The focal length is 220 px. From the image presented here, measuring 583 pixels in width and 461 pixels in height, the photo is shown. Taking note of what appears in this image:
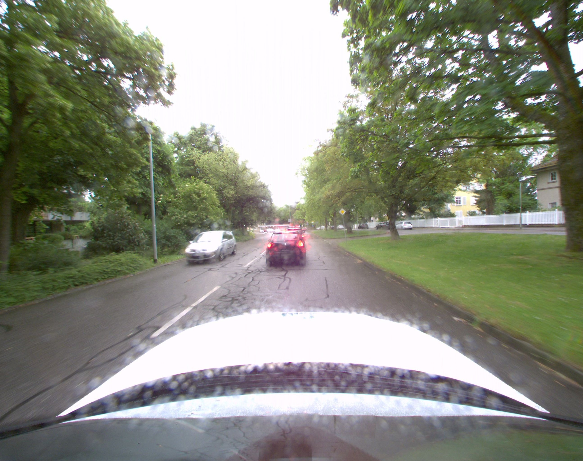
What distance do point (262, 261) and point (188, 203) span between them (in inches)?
393

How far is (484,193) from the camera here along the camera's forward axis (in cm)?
3382

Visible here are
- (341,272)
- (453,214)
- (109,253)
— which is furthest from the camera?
(453,214)

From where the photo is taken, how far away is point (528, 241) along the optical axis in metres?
10.4

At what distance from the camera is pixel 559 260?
6103 millimetres

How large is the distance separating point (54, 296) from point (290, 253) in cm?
716

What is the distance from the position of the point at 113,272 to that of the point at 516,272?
1303 centimetres

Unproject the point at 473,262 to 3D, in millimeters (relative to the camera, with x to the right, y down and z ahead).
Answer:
(5748, 1060, 7048)

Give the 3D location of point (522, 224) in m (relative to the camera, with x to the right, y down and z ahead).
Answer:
(24.44, -0.48, 23.54)

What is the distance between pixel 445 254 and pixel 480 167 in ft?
40.6

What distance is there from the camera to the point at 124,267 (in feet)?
29.3

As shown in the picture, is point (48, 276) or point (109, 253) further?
point (109, 253)

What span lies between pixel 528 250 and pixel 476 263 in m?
2.65

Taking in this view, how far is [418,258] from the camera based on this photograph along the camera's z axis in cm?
881

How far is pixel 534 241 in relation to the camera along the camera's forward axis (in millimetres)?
10194

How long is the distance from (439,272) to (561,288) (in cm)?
239

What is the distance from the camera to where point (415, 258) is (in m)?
8.89

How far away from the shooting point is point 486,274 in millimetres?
5666

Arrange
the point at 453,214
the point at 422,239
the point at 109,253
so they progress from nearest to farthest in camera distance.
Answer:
1. the point at 109,253
2. the point at 422,239
3. the point at 453,214

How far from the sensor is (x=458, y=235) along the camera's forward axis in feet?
53.6

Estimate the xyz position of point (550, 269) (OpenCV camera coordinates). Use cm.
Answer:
(639, 100, 546)

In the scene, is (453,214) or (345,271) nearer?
(345,271)

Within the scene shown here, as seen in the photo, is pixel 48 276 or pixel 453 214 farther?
pixel 453 214
